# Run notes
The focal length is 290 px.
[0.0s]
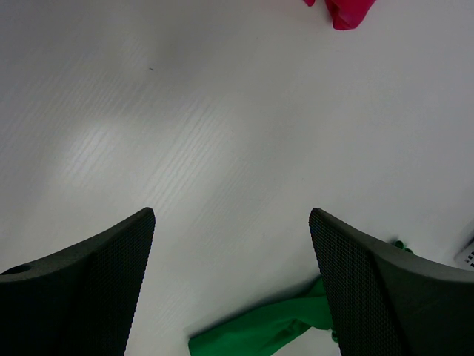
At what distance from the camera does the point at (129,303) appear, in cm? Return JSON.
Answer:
{"value_cm": 11.5}
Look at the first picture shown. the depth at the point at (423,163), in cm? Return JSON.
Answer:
{"value_cm": 40.0}
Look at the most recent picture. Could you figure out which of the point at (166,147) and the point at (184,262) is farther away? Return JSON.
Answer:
{"value": "point at (184,262)"}
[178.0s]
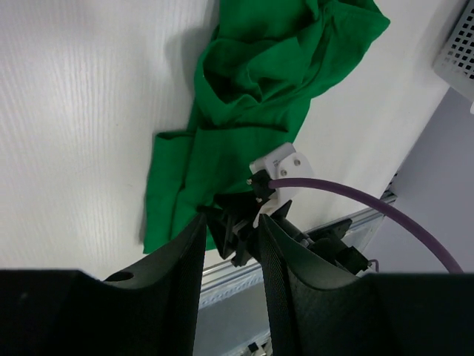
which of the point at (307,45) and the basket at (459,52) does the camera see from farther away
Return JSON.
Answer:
{"value": "basket at (459,52)"}
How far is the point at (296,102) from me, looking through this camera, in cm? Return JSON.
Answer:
{"value_cm": 35.6}
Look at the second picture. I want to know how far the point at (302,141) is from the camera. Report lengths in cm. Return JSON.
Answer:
{"value_cm": 45.4}
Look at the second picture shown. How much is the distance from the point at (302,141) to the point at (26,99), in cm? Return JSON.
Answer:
{"value_cm": 35.1}
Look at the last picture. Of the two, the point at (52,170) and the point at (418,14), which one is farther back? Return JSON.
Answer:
{"value": "point at (418,14)"}
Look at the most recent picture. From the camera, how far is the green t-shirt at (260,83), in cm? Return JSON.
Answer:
{"value_cm": 31.2}
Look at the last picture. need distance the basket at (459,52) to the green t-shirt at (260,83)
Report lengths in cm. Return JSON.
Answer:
{"value_cm": 39.4}
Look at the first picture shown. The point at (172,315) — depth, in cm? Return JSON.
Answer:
{"value_cm": 33.3}
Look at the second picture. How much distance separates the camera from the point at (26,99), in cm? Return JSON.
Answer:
{"value_cm": 22.9}
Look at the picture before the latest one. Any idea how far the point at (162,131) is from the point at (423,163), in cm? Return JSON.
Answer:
{"value_cm": 36.2}
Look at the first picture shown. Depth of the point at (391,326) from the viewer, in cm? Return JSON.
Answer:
{"value_cm": 7.5}
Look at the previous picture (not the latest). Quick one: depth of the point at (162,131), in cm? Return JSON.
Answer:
{"value_cm": 22.5}
